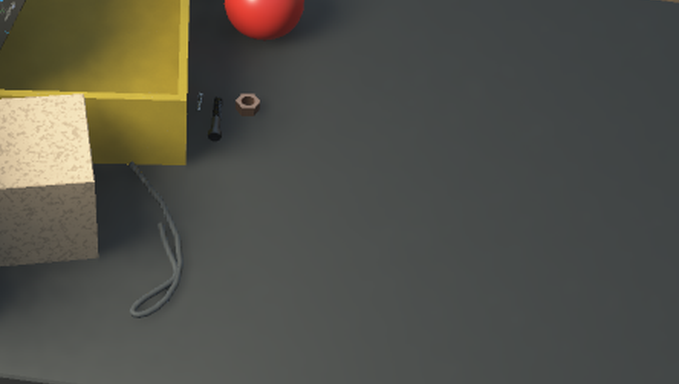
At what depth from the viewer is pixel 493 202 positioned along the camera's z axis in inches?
48.02

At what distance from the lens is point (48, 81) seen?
127.4 cm

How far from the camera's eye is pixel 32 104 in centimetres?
112.4

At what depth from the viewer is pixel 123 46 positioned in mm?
1318

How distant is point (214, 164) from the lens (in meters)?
1.222

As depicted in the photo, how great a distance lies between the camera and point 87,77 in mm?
1283

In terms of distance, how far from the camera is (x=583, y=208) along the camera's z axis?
122.4 centimetres

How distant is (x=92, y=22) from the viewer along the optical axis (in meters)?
1.339

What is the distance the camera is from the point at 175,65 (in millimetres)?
1306
